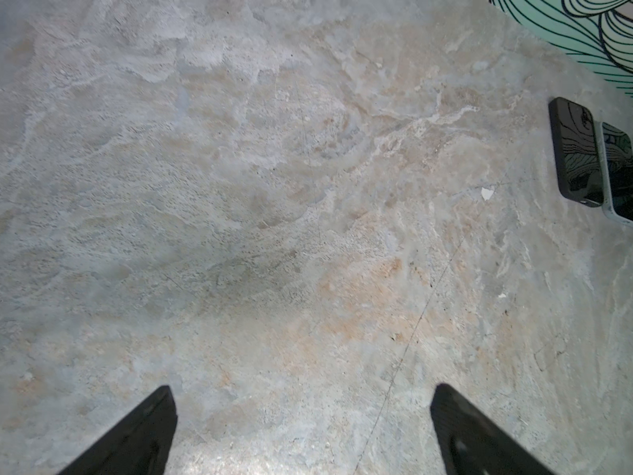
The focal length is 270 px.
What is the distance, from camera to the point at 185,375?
0.181 metres

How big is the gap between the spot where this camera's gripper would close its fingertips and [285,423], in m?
0.132

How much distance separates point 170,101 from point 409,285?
266 mm

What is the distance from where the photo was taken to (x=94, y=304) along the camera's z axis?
17.2 centimetres

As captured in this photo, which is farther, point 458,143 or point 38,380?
point 458,143

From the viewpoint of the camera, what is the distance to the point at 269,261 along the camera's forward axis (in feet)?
0.724

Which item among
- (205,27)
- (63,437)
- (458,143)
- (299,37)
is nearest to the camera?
(63,437)

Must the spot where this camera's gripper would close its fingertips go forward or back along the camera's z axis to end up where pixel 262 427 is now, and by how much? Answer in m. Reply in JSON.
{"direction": "forward", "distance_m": 0.098}

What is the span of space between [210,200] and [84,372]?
137 millimetres

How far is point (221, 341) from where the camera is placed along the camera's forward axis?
194 mm

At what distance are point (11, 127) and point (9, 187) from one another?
0.139ft

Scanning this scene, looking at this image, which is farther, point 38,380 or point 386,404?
point 386,404

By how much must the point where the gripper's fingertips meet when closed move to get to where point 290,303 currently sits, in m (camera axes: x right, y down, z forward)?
(-0.016, -0.002, 0.126)

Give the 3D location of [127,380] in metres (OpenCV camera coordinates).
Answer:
(-0.127, 0.089, 0.169)

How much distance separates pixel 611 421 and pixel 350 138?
1.382 ft

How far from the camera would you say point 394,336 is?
9.67 inches

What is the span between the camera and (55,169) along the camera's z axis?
7.14 inches

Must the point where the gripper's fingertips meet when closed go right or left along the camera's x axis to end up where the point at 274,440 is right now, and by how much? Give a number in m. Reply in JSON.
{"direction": "left", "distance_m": 0.025}

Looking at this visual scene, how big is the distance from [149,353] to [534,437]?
365 mm

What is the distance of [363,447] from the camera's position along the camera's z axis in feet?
0.700

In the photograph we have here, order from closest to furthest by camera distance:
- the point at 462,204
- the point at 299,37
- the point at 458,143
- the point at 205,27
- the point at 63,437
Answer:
1. the point at 63,437
2. the point at 205,27
3. the point at 299,37
4. the point at 462,204
5. the point at 458,143

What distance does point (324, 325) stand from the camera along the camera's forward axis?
225 millimetres

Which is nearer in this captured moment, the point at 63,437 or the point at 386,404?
the point at 63,437

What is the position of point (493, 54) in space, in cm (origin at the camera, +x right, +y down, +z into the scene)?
(25.2, -24.5, 40.3)

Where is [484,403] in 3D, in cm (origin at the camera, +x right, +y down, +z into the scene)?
(16.2, 15.0, 26.3)

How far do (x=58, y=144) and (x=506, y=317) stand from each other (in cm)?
43.4

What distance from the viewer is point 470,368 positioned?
10.48 inches
